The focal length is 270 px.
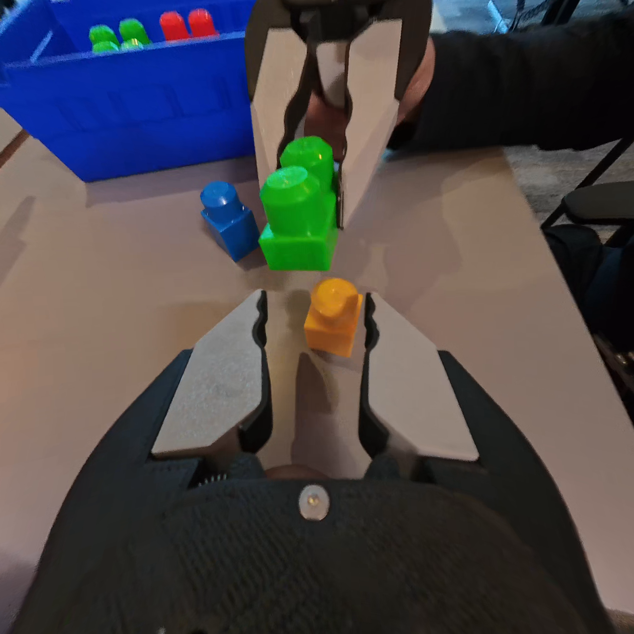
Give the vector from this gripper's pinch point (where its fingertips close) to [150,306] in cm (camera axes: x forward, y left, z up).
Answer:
(6.6, 13.7, -0.6)

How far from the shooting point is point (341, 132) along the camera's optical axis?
189 mm

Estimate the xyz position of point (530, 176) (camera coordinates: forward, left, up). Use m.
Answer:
(1.368, -1.098, 0.721)

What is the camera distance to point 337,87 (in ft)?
0.550

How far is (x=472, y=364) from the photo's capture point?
0.607 ft

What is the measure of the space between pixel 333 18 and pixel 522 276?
8.49 inches

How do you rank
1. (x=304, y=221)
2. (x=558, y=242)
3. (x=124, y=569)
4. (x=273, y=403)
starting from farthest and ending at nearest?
(x=558, y=242)
(x=273, y=403)
(x=304, y=221)
(x=124, y=569)

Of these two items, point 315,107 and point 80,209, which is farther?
point 80,209

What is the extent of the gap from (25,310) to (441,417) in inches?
12.48

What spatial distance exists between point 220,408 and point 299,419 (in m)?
0.112

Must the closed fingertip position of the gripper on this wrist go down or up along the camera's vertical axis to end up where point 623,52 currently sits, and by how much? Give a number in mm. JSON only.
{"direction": "up", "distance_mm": 217}

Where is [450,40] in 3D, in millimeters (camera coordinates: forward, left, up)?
(228, -114, 236)

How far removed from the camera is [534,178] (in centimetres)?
136.3

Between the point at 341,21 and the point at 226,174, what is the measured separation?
0.189m

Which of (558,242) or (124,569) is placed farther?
(558,242)

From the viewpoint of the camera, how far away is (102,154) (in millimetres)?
272

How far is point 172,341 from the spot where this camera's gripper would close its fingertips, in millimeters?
126

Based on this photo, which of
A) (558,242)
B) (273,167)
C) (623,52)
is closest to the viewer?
(273,167)

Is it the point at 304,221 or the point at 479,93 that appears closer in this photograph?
the point at 304,221

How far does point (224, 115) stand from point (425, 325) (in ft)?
0.903

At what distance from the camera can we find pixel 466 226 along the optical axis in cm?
24.4

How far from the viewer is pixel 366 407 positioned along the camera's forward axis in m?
0.072

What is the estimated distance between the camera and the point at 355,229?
24.8 centimetres

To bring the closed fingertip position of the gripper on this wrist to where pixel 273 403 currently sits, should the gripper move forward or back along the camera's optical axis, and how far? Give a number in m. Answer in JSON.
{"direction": "forward", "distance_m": 0.027}

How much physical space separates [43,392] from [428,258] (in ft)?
1.021

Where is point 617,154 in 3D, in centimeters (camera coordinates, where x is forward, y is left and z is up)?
(74.4, -84.2, 45.4)

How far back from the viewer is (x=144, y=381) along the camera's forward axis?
0.625 feet
